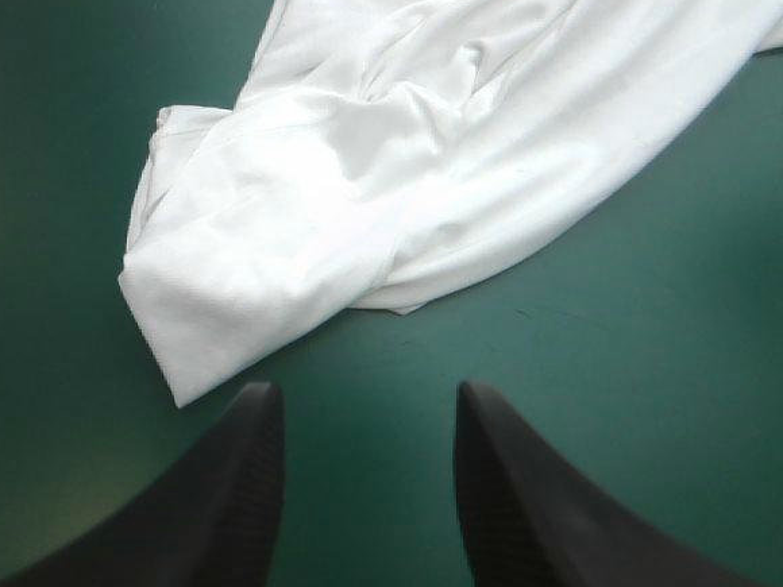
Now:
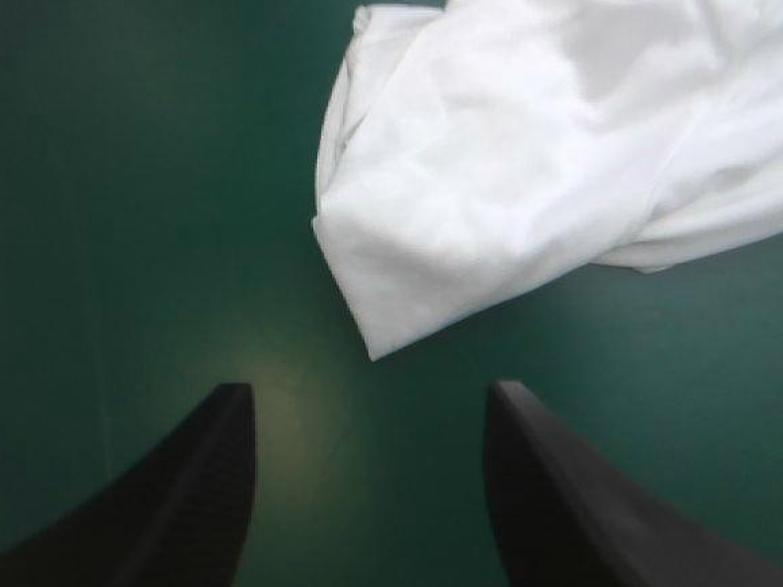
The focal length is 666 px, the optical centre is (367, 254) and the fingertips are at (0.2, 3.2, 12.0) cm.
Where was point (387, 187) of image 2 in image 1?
[185, 246]
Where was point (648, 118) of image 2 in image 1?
[393, 191]
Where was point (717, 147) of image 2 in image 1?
[439, 210]
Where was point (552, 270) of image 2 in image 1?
[325, 310]
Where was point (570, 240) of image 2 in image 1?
[336, 284]
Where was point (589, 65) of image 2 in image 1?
[347, 152]
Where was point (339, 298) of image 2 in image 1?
[146, 350]
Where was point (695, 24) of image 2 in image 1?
[419, 121]
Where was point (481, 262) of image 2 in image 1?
[266, 304]
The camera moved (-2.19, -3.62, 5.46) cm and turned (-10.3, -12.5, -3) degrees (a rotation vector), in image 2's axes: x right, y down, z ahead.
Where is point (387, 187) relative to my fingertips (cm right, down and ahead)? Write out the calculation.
Same point in image 1: (185, 246)
Lens distortion: small
With the camera's turn undone = (185, 246) rotated by (10.3, 12.5, 3) degrees = (337, 121)
Parallax in y = 121 - 187 = -66 px
Pixels from centre = 121 - 254 = -133 px
Depth = (focal length · move down - pixels from centre · move ahead) / parallax = (666 · (-3.62) - (-133) · 5.46) / (-66) = (-2410.92 - (-726.18)) / (-66) = -1684.74 / (-66) = 25.5 cm
Right of the camera = (x - centre x) · depth / focal length = (387 - 367) · 25.5 / 666 = 0.8 cm
Down from the camera = (y - centre y) · depth / focal length = (187 - 254) · 25.5 / 666 = -2.6 cm
From the fingertips = (right, down, depth) - fingertips = (0.8, -2.6, 25.5) - (0.2, 3.2, 12.0) = (0.6, -5.8, 13.5) cm
Between the fingers? no
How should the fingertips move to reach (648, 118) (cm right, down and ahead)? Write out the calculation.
Same point in image 1: (393, 191)
Lens distortion: small
With the camera's turn undone = (393, 191) rotated by (10.3, 12.5, 3) degrees = (553, 67)
Parallax in x = 553 - 648 = -95 px
Pixels from centre = 553 - 367 = 186 px
Depth = (focal length · move right - pixels from centre · move ahead) / parallax = (666 · (-2.19) - 186 · 5.46) / (-95) = (-1458.54 - 1015.56) / (-95) = -2474.1 / (-95) = 26.0 cm
Right of the camera = (x - centre x) · depth / focal length = (648 - 367) · 26.0 / 666 = 11.0 cm
Down from the camera = (y - centre y) · depth / focal length = (118 - 254) · 26.0 / 666 = -5.3 cm
From the fingertips = (right, down, depth) - fingertips = (11.0, -5.3, 26.0) - (0.2, 3.2, 12.0) = (10.8, -8.5, 14.0) cm
Between the fingers? no
